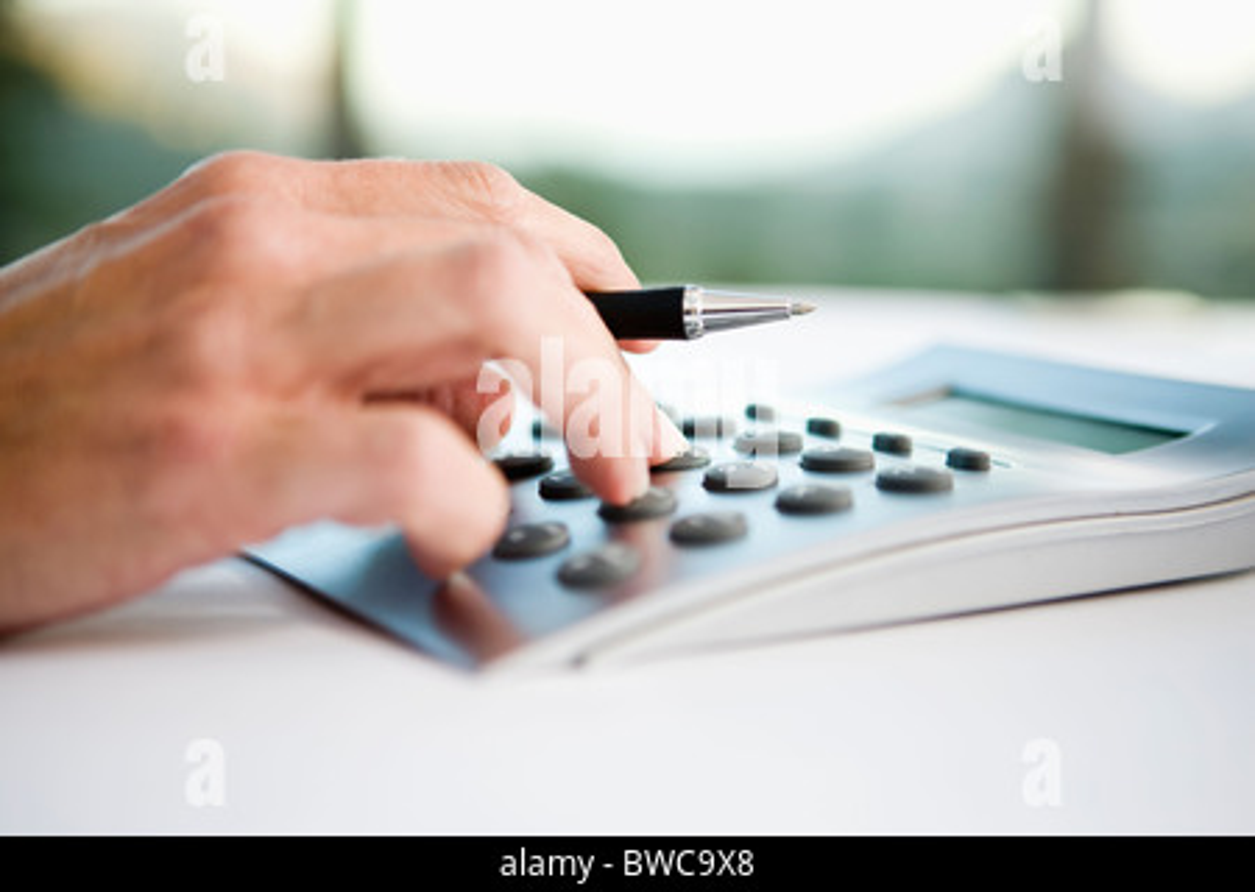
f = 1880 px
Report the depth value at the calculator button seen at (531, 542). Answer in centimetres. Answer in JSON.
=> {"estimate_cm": 33.8}
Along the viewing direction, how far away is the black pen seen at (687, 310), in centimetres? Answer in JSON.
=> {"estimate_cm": 38.8}
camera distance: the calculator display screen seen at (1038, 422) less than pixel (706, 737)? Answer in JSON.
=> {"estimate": false}
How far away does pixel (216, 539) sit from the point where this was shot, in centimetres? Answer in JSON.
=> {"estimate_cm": 31.8}
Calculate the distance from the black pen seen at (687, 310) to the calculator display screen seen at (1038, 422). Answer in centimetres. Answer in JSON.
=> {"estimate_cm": 10.6}
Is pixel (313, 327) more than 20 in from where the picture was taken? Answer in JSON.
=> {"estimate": false}
